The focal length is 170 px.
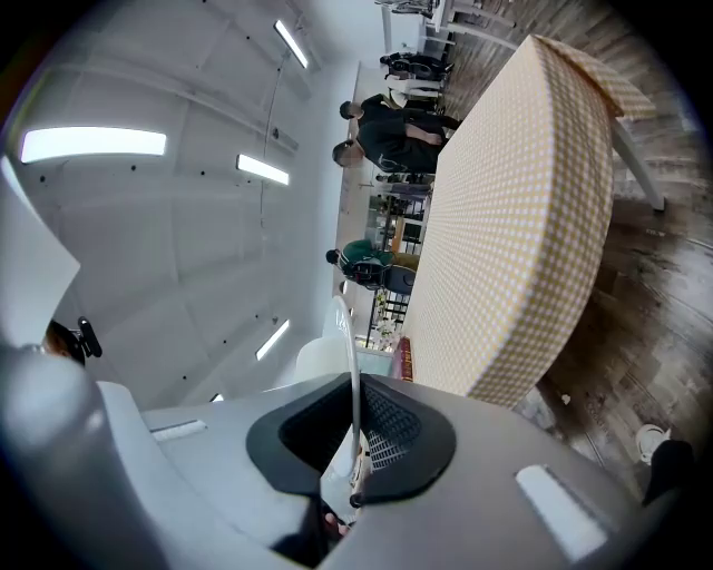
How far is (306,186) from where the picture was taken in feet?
12.20

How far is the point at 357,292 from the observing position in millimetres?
8705

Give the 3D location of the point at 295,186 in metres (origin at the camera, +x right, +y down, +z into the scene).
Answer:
(-1.563, -2.523, 3.719)

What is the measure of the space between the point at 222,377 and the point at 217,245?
255.3 centimetres

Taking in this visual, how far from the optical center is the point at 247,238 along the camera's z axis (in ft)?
10.00

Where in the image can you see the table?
[511, 222]

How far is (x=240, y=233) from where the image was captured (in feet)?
9.21

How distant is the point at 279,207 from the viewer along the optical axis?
3.70 meters

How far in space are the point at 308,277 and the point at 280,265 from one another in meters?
0.84

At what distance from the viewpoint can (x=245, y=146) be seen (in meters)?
2.16

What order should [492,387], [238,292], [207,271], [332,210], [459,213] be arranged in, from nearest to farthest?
[492,387], [459,213], [207,271], [238,292], [332,210]

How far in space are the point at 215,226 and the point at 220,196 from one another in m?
0.51

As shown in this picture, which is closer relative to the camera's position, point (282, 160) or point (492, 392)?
point (492, 392)

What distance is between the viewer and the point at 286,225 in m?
4.07

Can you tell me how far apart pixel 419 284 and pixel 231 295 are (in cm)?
346.3

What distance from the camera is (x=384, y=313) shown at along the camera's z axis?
12.497 ft

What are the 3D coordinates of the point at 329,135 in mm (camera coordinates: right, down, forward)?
(-696, -3654, 3214)

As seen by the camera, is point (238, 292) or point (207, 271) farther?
point (238, 292)
